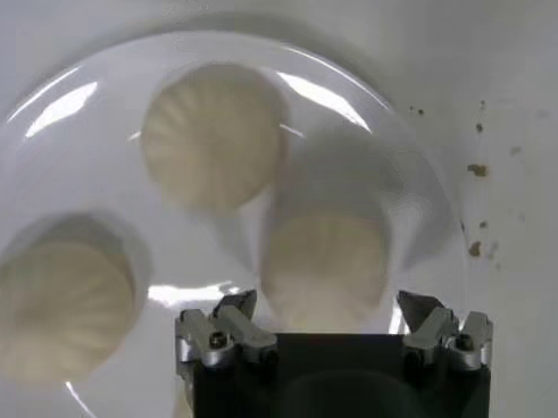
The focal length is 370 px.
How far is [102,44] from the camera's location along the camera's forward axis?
0.248m

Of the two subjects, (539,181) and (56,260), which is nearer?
(56,260)

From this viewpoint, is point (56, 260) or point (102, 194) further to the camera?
point (102, 194)

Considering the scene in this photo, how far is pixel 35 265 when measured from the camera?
21.7 cm

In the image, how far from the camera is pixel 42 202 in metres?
0.241

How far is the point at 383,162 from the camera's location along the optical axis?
0.782 feet

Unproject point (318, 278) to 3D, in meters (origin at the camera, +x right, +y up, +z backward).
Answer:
(0.027, -0.047, -0.247)

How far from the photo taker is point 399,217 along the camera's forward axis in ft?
0.803

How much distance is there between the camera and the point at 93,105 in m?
0.232

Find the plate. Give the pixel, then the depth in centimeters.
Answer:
(10, 170), 23.2 centimeters

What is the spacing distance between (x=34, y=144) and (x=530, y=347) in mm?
361

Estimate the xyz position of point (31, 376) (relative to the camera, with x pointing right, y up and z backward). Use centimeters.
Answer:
(-12.9, -8.7, -20.4)

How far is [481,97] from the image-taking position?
251 millimetres

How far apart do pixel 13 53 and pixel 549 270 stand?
1.293ft

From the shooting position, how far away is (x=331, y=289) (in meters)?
0.250

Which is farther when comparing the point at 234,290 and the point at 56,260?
the point at 234,290

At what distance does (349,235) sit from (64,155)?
0.183m

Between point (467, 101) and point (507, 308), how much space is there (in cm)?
15.3
